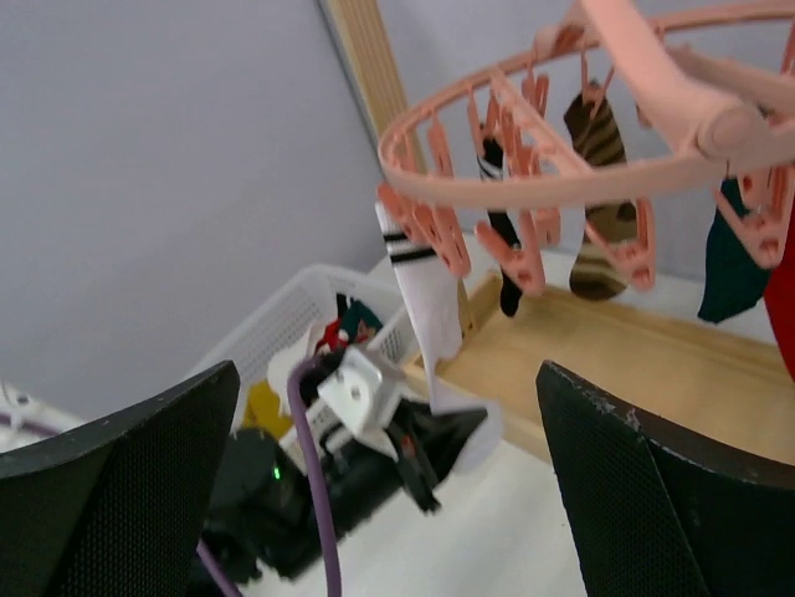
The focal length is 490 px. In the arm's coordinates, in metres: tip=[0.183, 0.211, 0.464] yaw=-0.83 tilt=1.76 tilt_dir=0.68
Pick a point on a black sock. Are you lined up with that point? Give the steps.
Black sock: at (490, 164)
Spot straight below the gripper: below the picture
Error right in the picture ≈ 0.068 m
Error up in the picture ≈ 0.375 m
Picture right, in the arm's axes = (cos(yaw), sin(yaw)) = (cos(-0.83), sin(-0.83)) = (0.675, -0.738)
Picture up, in the arm's axes = (-sin(yaw), cos(yaw)) = (0.738, 0.675)
Move = error right × picture right + error up × picture up = 0.068 × (0.675, -0.738) + 0.375 × (0.738, 0.675) = (0.323, 0.203) m
New position = tip + move = (0.183, 0.211) + (0.323, 0.203) = (0.506, 0.414) m
Length of the move = √(0.323² + 0.203²) = 0.381 m
Lined up (within 0.02 m)? 0.381 ≥ 0.02, so no
